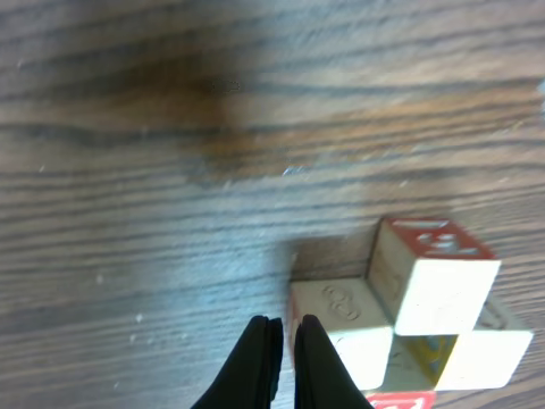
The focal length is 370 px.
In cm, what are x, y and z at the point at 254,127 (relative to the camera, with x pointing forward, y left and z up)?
(11.9, 0.6, 2.5)

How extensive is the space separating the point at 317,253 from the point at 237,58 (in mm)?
76

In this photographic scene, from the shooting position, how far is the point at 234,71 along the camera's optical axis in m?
0.111

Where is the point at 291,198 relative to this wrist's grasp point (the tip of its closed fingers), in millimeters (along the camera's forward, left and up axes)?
(36, -7, 36)

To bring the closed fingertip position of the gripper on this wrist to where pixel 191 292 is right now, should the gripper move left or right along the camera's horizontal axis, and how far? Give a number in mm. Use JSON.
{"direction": "left", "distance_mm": 31}

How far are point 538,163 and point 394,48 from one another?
76mm

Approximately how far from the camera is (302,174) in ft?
0.421

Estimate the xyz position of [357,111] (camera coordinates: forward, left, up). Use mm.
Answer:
(122, -28, 31)

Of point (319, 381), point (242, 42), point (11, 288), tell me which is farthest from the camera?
point (11, 288)

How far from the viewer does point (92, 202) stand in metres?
0.123

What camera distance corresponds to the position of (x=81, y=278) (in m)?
0.134

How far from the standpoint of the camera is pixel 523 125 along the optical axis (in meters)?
0.132

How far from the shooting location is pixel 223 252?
13.7 cm

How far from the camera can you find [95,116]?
0.366 ft

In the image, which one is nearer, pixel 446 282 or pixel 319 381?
pixel 319 381

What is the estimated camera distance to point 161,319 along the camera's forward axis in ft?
0.480

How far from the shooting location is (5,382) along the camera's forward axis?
0.149 m

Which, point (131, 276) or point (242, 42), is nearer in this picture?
point (242, 42)

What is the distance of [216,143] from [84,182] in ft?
0.146

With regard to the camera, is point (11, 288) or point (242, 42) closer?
point (242, 42)

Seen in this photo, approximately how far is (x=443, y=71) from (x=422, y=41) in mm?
12

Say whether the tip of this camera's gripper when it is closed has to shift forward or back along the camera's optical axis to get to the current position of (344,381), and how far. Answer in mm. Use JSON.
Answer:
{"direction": "back", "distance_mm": 33}

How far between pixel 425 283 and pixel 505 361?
59 millimetres

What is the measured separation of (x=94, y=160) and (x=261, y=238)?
0.062 metres

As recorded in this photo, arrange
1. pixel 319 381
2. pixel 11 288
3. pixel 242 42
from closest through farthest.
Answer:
pixel 319 381 < pixel 242 42 < pixel 11 288

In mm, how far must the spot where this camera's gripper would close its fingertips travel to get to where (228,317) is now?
59

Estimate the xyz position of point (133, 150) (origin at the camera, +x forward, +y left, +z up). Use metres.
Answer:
(0.117, 0.044, 0.017)
